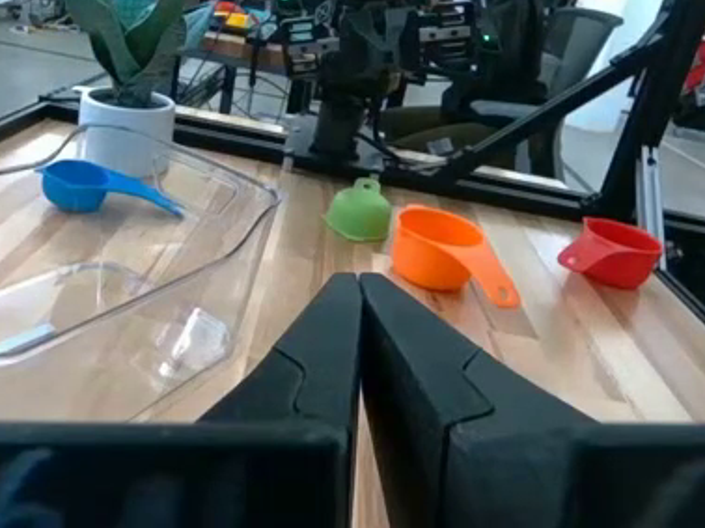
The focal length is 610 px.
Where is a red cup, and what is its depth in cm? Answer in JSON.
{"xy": [612, 254], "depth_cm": 58.4}
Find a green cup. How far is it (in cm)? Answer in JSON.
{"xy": [360, 209], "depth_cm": 60.6}
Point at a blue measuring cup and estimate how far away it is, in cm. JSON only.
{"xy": [77, 181], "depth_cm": 55.8}
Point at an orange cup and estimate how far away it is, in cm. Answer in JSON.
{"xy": [442, 254], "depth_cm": 51.3}
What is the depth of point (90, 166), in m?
0.560
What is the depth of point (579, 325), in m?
0.518
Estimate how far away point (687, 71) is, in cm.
72.3
